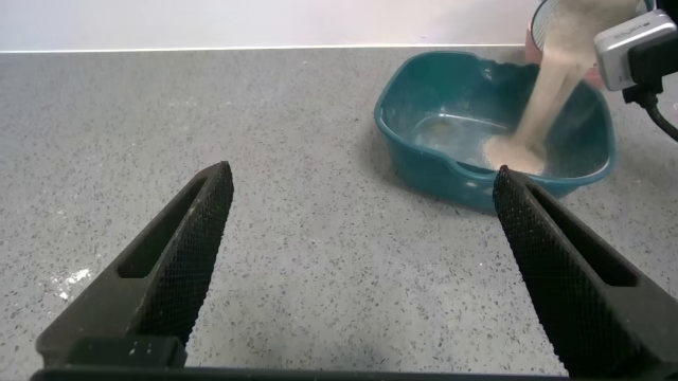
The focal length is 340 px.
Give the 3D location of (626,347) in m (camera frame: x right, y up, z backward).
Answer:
(0.057, -0.031, -0.066)

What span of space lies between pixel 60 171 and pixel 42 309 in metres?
0.182

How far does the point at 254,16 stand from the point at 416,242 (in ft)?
1.572

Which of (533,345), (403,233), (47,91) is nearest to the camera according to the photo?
(533,345)

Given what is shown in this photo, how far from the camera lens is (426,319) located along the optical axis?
0.880 feet

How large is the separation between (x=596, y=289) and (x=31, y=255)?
1.354 feet

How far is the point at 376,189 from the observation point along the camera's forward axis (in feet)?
1.200

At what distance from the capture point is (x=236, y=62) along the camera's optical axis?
57.3cm

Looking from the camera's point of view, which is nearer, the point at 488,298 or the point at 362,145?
the point at 488,298

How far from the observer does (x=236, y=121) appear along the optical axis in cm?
45.5

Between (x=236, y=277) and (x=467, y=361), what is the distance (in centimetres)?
19.3

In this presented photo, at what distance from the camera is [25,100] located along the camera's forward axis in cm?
49.9

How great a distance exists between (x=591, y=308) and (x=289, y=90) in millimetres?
482

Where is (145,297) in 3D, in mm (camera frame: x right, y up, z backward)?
(-39, -23, -71)

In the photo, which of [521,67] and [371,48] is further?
[371,48]

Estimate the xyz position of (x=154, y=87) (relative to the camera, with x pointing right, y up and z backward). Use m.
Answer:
(-0.273, 0.156, -0.520)

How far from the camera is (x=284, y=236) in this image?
1.064 ft

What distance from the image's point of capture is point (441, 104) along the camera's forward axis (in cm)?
43.8

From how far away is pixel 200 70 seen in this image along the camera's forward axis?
1.827 ft

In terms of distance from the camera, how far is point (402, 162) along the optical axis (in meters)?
0.336

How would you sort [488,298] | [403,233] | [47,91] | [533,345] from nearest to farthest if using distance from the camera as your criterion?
[533,345]
[488,298]
[403,233]
[47,91]

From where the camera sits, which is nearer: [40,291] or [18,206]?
[40,291]

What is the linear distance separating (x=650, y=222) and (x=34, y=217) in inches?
24.22
